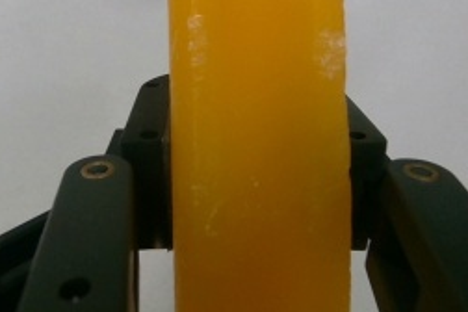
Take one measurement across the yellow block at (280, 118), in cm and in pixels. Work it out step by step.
Real span ≈ 3.3 cm
Endpoints: (171, 120), (345, 117)
Span in pixels = √((345 - 171)² + (120 - 117)²) = 174 px
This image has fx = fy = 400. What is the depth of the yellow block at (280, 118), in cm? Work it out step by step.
Distance from the camera = focal length · real span / span in pixels = 400 · 3.3 / 174 = 7.6 cm
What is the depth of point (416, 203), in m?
0.068
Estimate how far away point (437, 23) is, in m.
0.225
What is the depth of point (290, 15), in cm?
7.5
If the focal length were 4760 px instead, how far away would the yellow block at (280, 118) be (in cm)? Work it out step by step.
Distance from the camera = focal length · real span / span in pixels = 4760 · 3.3 / 174 = 90.3 cm
